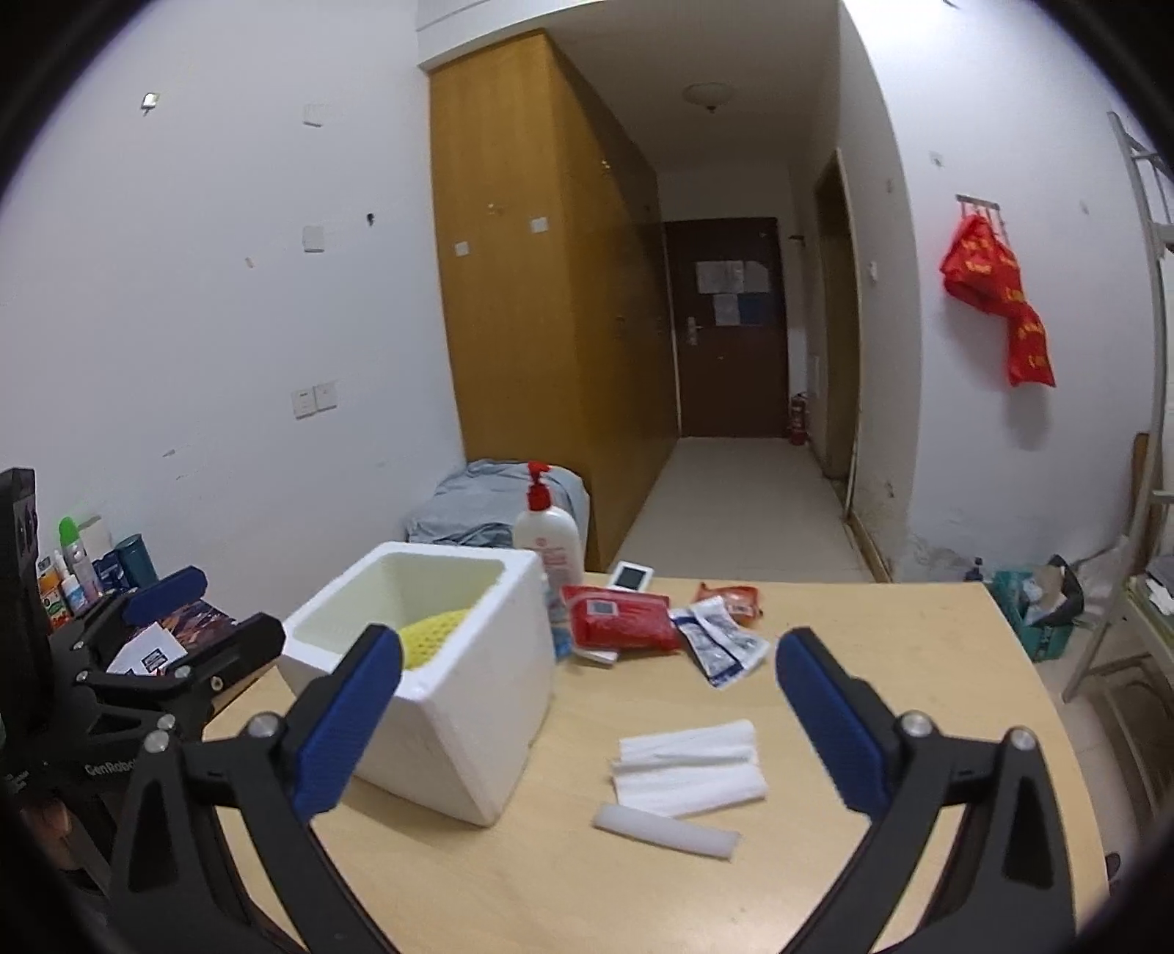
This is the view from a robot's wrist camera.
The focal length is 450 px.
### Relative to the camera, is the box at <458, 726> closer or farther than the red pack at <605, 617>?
closer

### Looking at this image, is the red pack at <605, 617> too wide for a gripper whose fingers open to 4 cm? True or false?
true

